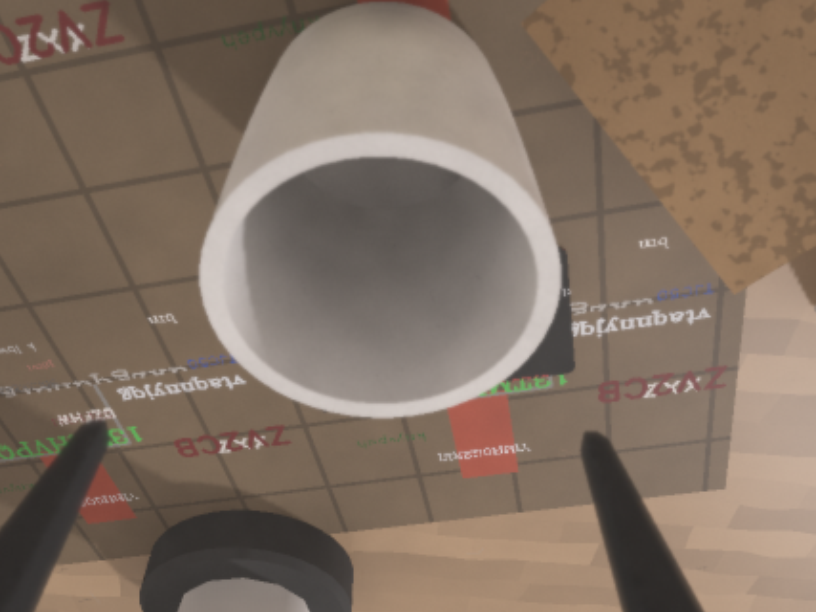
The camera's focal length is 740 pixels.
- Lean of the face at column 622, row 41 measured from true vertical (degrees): 60
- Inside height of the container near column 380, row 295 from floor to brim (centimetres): 7
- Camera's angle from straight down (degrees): 40
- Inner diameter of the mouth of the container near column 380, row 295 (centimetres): 6
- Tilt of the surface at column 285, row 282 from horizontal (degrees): 89
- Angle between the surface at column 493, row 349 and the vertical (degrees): 1
